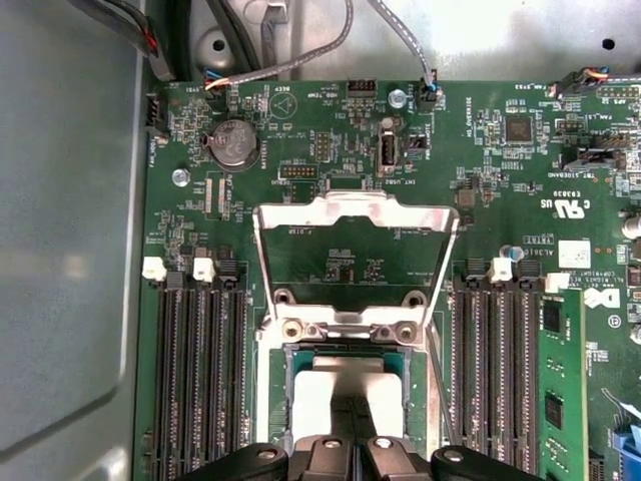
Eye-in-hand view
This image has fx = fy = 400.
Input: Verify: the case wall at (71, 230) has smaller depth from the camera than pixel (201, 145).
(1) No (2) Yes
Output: (2) Yes
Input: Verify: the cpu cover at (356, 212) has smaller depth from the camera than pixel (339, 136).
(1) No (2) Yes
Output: (2) Yes
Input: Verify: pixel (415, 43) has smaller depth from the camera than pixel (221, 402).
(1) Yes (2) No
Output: (1) Yes
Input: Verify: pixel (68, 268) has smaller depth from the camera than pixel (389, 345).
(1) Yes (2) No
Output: (1) Yes
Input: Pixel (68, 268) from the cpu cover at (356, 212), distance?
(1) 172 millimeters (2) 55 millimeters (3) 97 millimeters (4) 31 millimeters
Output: (3) 97 millimeters
